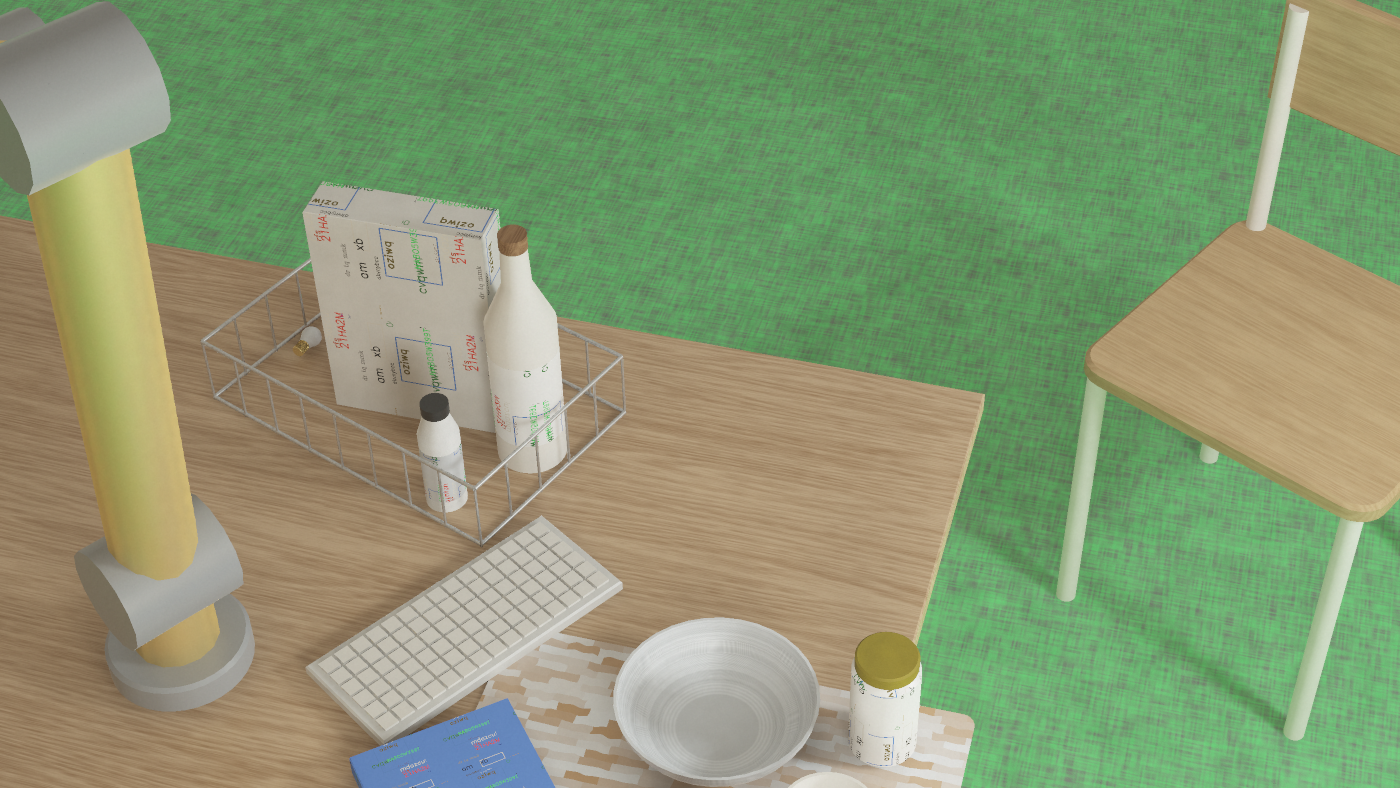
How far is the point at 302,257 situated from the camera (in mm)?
3751

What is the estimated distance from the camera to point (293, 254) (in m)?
3.758

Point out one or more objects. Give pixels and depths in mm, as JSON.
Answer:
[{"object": "bulb", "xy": [307, 340], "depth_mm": 2476}, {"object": "bowl", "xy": [716, 701], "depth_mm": 2097}]

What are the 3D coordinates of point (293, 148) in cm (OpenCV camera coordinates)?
(-74.9, -45.2, 398.4)

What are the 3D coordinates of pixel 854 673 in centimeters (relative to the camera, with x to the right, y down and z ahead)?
(14.2, 25.6, 198.2)

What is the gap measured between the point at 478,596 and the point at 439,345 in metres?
0.290

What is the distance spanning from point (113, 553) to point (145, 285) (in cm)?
34.8

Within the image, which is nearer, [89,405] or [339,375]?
[89,405]

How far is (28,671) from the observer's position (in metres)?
2.147

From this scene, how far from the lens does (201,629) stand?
82.37 inches

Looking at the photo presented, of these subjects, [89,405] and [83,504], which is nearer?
[89,405]

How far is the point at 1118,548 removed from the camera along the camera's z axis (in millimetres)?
3220

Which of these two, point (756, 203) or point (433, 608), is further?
point (756, 203)

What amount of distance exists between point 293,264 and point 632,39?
0.886m

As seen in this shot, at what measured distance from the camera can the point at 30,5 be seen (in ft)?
14.274

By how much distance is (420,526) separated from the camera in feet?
7.491

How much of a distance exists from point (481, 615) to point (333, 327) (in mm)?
384

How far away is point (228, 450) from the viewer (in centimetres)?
237.2
